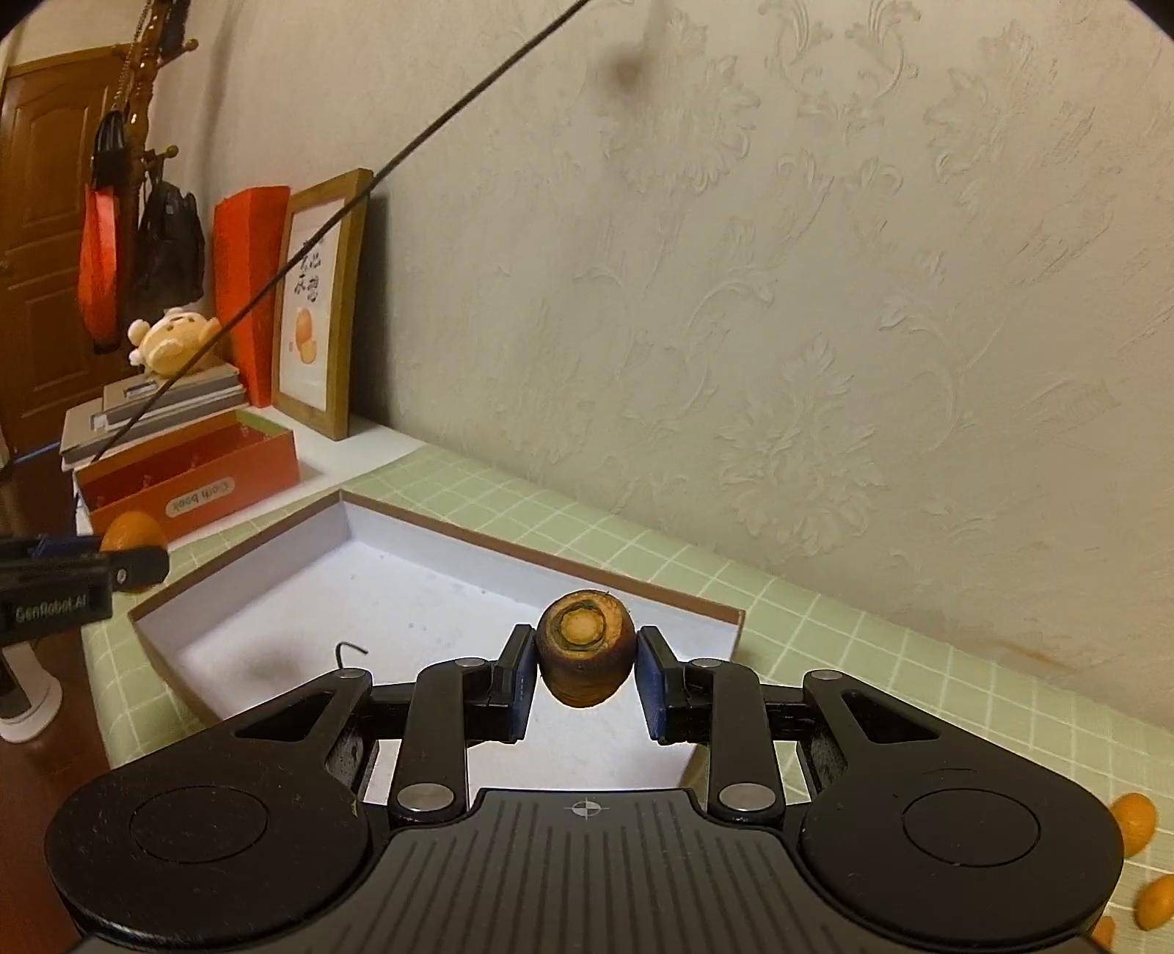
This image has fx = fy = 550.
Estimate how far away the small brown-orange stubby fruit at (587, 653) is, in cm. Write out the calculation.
Real size ≈ 3.0 cm
Edges: (575, 592), (598, 702)
Size in the image = sqrt((598 - 575)^2 + (702 - 592)^2) = 112 px
Depth = focal length * real size / size in the image = 550 * 3.0 / 112 = 14.7 cm
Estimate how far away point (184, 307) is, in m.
1.002
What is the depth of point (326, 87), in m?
0.603
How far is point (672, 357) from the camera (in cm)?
43.9
